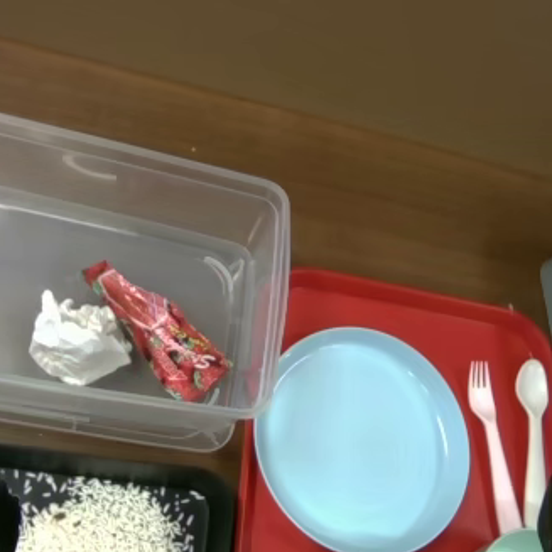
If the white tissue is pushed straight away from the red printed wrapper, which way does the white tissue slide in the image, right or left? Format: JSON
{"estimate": "left"}
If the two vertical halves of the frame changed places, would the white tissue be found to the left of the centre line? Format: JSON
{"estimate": "no"}
